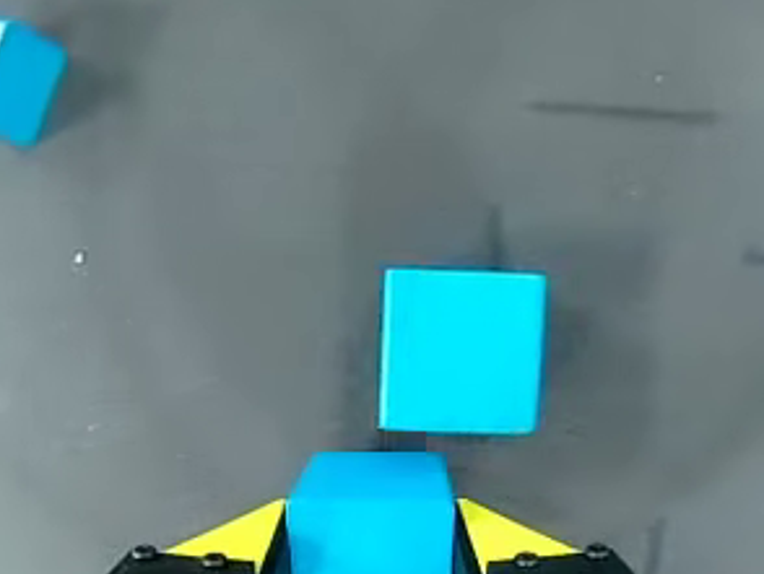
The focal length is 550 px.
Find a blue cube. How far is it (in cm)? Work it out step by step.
Position in the image: (463, 333)
Opposite edges: (458, 433), (465, 272)
Size in pixels = sqrt((465 - 458)^2 + (433 - 272)^2) = 161 px
Actual size: about 2.9 cm
Depth = focal length * actual size / size in pixels = 550 * 2.9 / 161 = 9.9 cm
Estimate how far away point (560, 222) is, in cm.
12.2
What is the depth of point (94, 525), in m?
0.135
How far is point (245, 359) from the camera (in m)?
0.129
